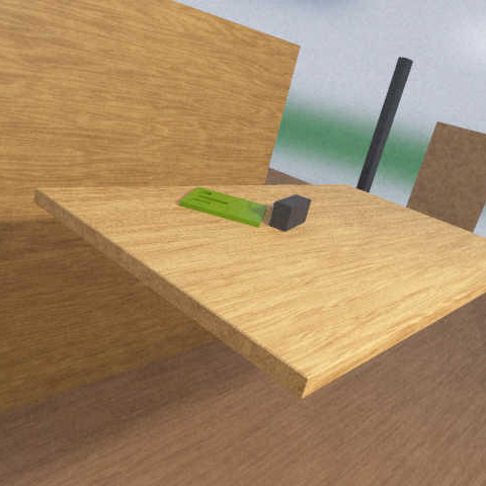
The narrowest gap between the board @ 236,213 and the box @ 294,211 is 2 cm.
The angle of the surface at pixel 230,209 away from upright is 88°.
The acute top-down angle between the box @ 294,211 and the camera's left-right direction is 63°.
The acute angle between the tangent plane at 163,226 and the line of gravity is 90°.
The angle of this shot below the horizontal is 19°.
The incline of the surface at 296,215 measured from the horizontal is 90°.
